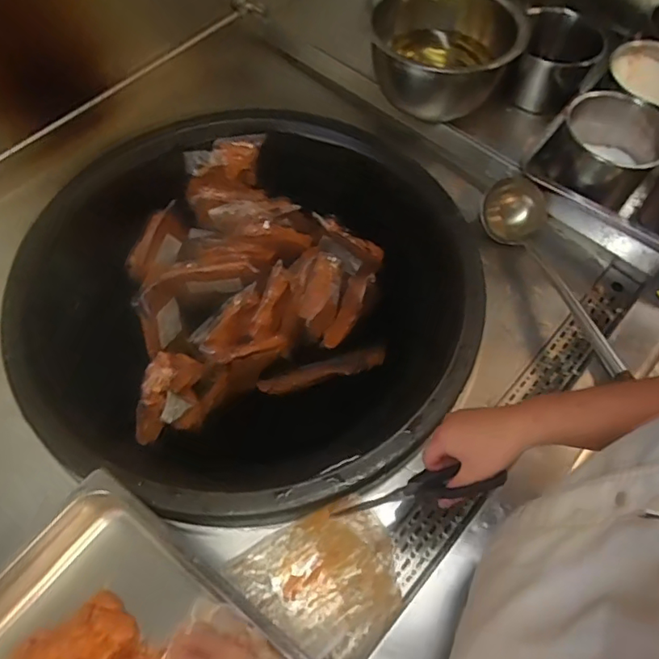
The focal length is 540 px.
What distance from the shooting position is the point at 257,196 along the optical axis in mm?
1007

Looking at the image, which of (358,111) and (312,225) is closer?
(312,225)

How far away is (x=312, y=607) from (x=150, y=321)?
0.485m

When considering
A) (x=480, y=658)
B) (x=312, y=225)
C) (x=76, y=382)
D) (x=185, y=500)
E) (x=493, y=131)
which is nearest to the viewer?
(x=480, y=658)

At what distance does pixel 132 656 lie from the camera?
0.636 metres

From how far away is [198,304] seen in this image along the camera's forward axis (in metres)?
0.978

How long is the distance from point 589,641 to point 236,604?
40.4 centimetres

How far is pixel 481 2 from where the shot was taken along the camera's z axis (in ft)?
3.454

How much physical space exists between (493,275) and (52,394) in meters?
0.744

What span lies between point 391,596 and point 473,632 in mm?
272

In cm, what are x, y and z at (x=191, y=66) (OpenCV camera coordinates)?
(-30.6, -58.6, 122.3)

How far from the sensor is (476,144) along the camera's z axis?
105.8 cm

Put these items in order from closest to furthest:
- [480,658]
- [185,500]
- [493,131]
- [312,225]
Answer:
[480,658]
[185,500]
[312,225]
[493,131]

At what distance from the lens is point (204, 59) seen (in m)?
1.226

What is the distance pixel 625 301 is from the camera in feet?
3.092

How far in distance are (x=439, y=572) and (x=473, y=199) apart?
701 millimetres

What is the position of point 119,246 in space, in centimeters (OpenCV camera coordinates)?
(-39.1, -15.5, 102.5)

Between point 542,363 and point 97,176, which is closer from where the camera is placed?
point 542,363

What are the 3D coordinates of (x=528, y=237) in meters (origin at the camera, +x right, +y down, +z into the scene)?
(0.367, -0.169, 0.984)

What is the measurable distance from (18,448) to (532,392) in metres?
0.807

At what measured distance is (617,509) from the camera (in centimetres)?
39.0

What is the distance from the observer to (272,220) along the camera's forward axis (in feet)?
3.142

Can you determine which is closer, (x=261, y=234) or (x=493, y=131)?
(x=261, y=234)
